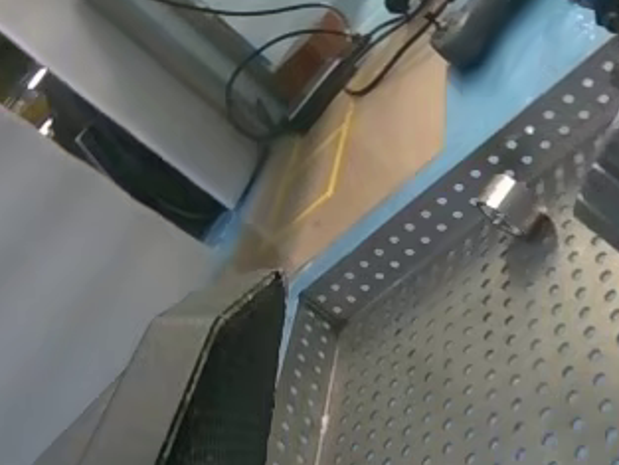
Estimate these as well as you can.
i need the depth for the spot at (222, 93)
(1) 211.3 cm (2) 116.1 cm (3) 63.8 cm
(2)
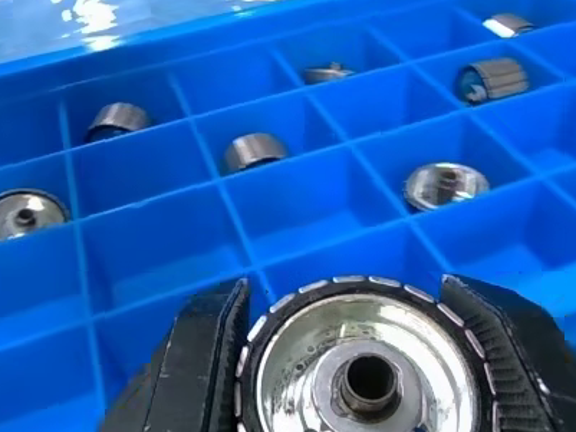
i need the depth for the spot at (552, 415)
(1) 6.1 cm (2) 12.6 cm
(1)
